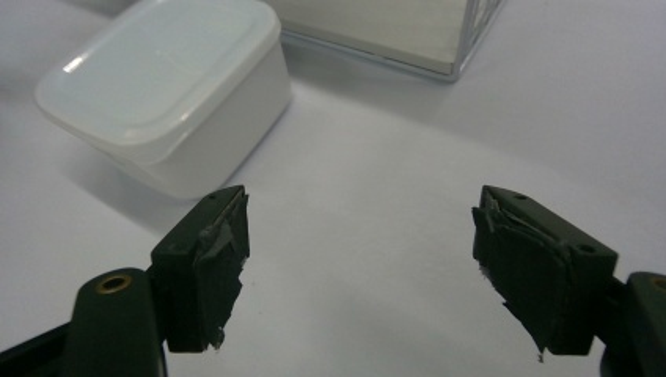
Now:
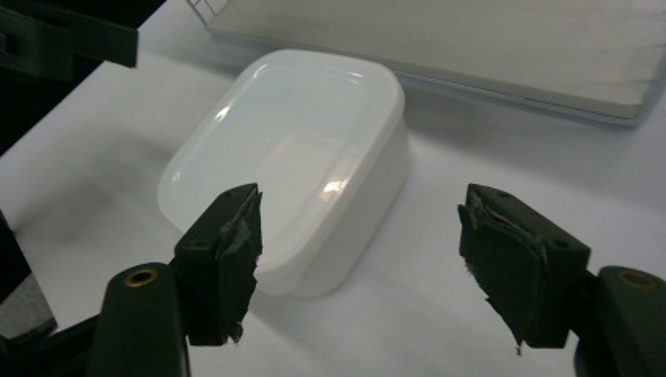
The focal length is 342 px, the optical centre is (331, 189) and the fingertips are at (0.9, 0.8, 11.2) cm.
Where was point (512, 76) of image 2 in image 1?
[374, 39]
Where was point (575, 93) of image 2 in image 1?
[415, 53]
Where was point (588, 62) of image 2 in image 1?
[426, 34]
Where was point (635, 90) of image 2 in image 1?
[452, 54]
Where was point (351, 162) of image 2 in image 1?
[229, 64]
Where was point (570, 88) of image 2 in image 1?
[413, 49]
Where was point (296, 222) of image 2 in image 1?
[176, 105]
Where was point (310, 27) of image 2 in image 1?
out of view
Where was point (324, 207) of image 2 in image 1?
[203, 94]
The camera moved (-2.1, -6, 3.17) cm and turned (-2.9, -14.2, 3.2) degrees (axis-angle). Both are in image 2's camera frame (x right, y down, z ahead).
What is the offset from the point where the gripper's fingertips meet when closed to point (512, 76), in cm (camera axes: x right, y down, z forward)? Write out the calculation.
Match in image 1: (374, 39)
Lens distortion: small
With the camera's turn undone = (374, 39) rotated by (2.9, 14.2, -3.2) degrees = (457, 3)
Parallax in y = 3 - 76 = -73 px
Pixels from centre = 3 - 189 = -186 px
Depth = (focal length * move down - pixels from centre * move ahead) / parallax = (342 * (-6) - (-186) * 3.17) / (-73) = (-2052 - (-589.62)) / (-73) = -1462.38 / (-73) = 20.0 cm
Right of the camera = (x - centre x) * depth / focal length = (512 - 331) * 20.0 / 342 = 10.6 cm
Down from the camera = (y - centre y) * depth / focal length = (76 - 189) * 20.0 / 342 = -6.6 cm
Offset = (right, down, depth) - fingertips = (10.6, -6.6, 20.0) - (0.9, 0.8, 11.2) = (9.7, -7.4, 8.8) cm
Is that point where the fingertips would close? no
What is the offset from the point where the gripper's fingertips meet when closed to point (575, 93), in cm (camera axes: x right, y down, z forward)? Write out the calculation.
Match in image 1: (415, 53)
Lens distortion: small
With the camera's turn undone = (415, 53) rotated by (2.9, 14.2, -3.2) degrees = (507, 10)
Parallax in y = 10 - 93 = -83 px
Pixels from centre = 10 - 189 = -179 px
Depth = (focal length * move down - pixels from centre * move ahead) / parallax = (342 * (-6) - (-179) * 3.17) / (-83) = (-2052 - (-567.43)) / (-83) = -1484.57 / (-83) = 17.9 cm
Right of the camera: about 13.0 cm
Down from the camera: about -5.1 cm
Offset = (right, down, depth) - fingertips = (13.0, -5.1, 17.9) - (0.9, 0.8, 11.2) = (12.1, -5.9, 6.7) cm
Is that point where the fingertips would close? no
